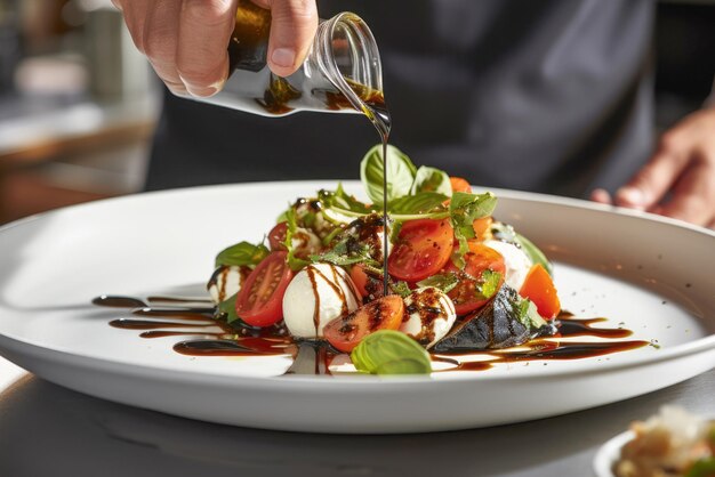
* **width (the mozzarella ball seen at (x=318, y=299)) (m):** 0.032
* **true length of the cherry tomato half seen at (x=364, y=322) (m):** 0.032
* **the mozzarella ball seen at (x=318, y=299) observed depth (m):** 0.622
